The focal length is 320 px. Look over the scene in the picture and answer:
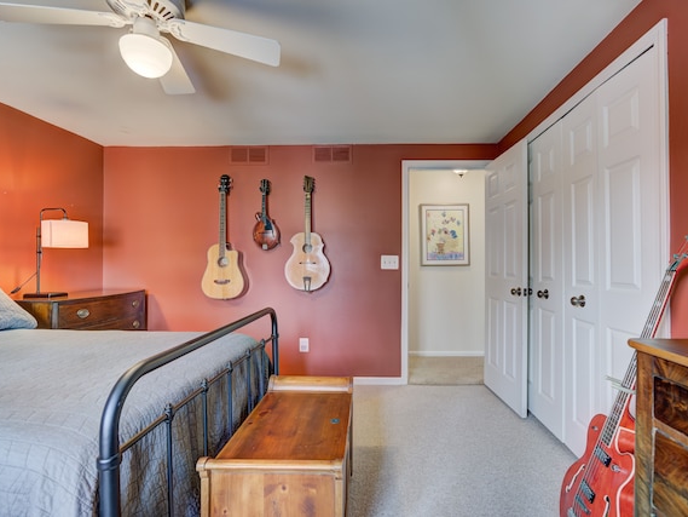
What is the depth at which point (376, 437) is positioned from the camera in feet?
6.59

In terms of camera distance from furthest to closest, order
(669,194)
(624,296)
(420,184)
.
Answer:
1. (420,184)
2. (624,296)
3. (669,194)

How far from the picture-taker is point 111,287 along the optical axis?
310 centimetres

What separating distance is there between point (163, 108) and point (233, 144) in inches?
29.0

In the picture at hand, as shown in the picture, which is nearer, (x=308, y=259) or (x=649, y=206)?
(x=649, y=206)

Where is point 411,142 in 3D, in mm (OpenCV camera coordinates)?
(625, -1058, 2890)

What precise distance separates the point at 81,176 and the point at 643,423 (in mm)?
3866

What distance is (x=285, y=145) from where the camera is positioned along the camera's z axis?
9.90 ft

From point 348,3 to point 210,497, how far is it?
6.07 ft

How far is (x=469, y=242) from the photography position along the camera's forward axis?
3.74m

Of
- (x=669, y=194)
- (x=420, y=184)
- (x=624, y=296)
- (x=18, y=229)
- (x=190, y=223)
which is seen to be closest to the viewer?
(x=669, y=194)

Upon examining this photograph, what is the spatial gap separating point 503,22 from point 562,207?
1.04m

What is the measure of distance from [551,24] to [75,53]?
2.36 metres

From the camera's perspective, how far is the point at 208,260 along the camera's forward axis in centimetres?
298

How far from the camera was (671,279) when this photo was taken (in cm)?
106

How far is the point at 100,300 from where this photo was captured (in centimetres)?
243

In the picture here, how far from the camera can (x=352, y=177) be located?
2974 mm

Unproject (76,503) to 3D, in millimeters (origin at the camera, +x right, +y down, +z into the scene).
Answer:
(-539, 495, 678)

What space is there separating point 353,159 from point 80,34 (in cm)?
193

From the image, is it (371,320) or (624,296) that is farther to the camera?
(371,320)

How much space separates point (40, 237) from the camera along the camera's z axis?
2.43 meters

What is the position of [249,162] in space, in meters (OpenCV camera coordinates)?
(-0.87, -0.89, 3.04)

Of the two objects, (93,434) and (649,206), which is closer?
(93,434)
